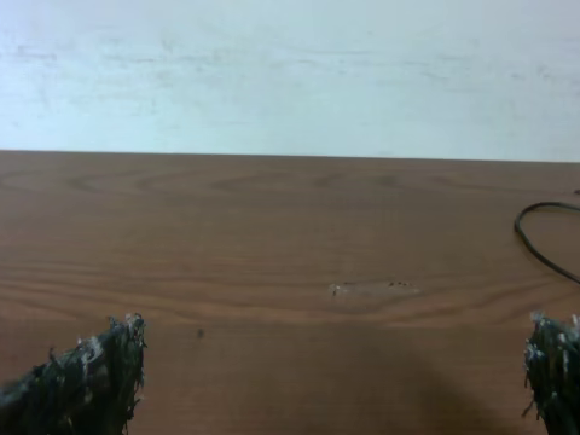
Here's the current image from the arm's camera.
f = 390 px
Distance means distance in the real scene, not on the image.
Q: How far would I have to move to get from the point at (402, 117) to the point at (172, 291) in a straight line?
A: approx. 40.9 centimeters
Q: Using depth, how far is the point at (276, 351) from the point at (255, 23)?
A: approx. 42.6 centimeters
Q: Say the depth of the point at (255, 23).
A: approx. 52.5 centimeters
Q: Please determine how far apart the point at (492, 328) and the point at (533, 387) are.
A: approx. 25.7 centimeters
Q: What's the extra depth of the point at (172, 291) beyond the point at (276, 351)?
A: approx. 5.9 centimeters
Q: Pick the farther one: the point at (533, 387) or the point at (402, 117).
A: the point at (402, 117)
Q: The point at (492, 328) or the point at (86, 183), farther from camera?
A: the point at (86, 183)
